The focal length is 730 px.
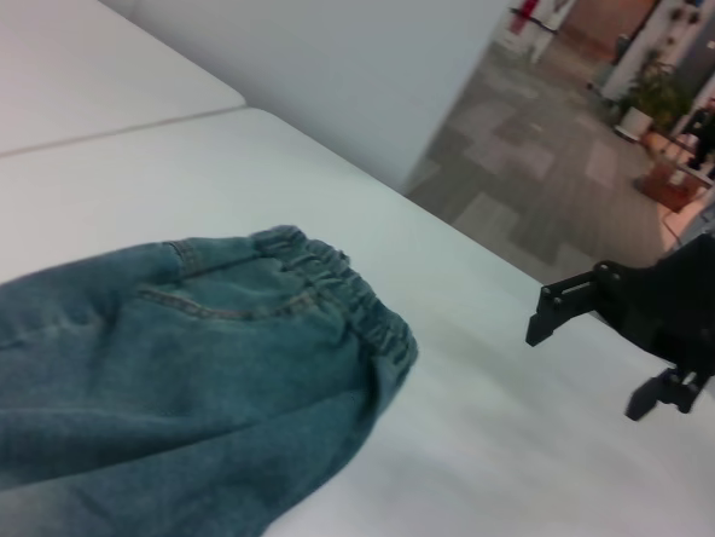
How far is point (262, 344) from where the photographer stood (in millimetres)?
434

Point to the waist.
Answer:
(323, 278)

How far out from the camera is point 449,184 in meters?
2.756

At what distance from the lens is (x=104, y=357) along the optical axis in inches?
14.83

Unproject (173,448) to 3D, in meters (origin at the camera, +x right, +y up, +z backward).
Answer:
(-0.086, -0.084, -0.343)

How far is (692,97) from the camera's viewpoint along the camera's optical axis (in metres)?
4.857

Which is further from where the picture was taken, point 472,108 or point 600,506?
point 472,108

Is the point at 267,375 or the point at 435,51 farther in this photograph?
the point at 435,51

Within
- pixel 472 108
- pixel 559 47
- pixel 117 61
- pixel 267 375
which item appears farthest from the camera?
pixel 559 47

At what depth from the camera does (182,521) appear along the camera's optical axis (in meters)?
0.311

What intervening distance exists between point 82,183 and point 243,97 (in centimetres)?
36.7

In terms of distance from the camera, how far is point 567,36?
581.1 centimetres

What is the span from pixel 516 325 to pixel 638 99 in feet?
16.538

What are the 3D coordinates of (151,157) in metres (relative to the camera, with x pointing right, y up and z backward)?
(-0.169, 0.091, -0.602)

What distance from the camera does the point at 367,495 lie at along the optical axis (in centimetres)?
39.4

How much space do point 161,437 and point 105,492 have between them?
0.041 meters

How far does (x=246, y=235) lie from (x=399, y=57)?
1.010ft

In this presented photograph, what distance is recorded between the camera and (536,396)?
1.873 feet
